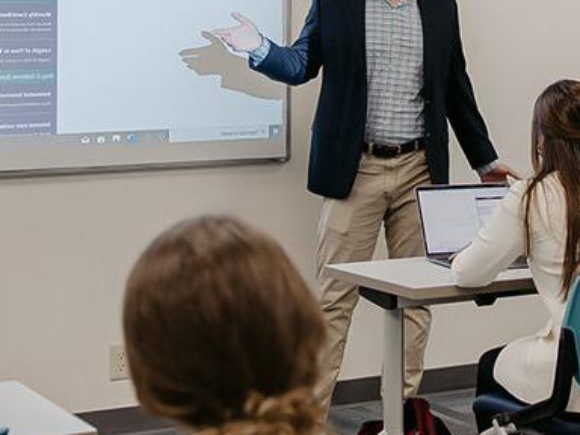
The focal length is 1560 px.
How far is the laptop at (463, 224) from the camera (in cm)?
464.1
